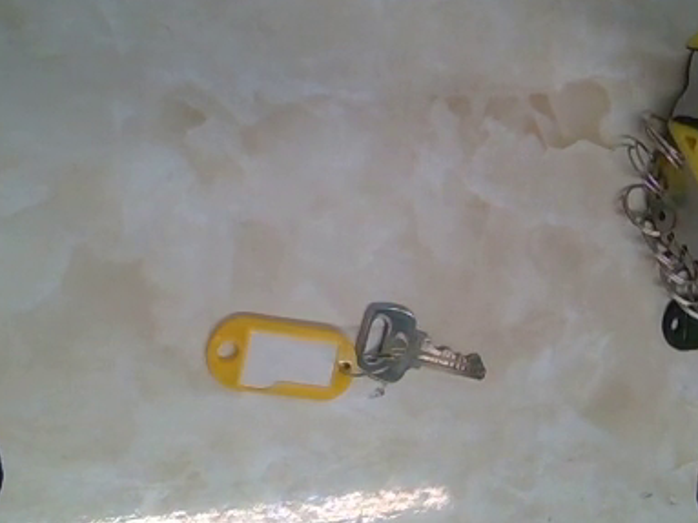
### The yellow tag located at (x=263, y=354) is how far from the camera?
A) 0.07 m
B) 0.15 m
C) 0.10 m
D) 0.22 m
D

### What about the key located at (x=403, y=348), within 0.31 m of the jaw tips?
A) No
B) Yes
B

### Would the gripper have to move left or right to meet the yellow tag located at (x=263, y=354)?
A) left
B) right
A

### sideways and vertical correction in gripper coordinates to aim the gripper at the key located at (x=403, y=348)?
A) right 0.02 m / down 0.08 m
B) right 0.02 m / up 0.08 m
A

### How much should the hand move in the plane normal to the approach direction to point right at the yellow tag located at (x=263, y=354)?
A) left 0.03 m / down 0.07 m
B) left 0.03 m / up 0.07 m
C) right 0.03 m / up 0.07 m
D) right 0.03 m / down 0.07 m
A

